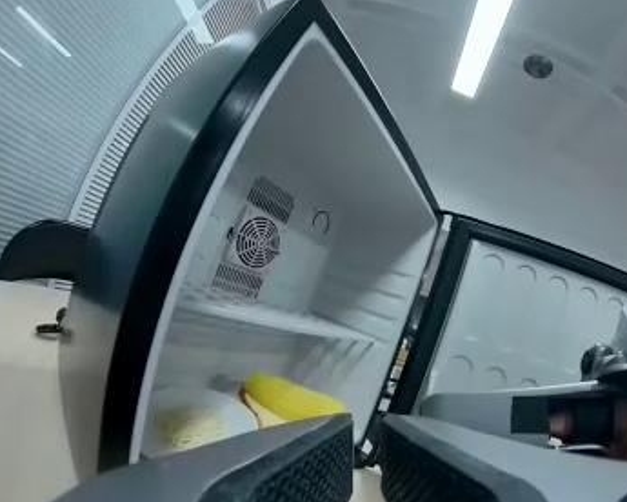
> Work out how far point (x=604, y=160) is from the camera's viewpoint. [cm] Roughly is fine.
207 cm
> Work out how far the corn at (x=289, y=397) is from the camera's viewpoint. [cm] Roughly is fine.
35 cm
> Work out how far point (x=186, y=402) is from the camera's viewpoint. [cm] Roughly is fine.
31 cm
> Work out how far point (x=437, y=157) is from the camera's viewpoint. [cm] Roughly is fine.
294 cm
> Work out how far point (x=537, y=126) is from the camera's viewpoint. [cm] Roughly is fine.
239 cm
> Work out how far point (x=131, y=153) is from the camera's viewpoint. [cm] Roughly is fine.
32 cm
